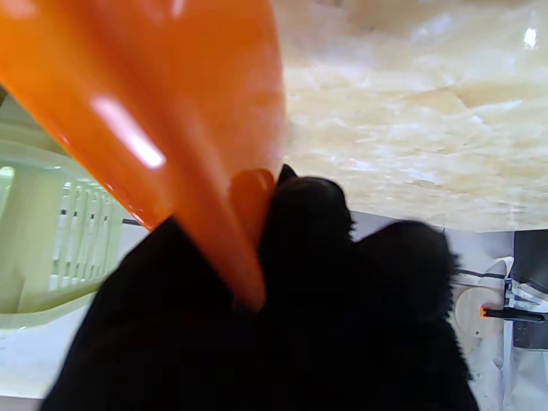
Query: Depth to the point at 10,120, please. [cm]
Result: approximately 27.3 centimetres
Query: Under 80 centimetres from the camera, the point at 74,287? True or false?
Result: true
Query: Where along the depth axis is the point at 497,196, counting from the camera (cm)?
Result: approximately 34.8 centimetres
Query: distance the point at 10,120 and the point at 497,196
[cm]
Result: approximately 49.1 centimetres
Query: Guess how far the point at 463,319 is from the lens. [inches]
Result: approximately 26.6 inches
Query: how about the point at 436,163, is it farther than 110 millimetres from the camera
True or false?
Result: true
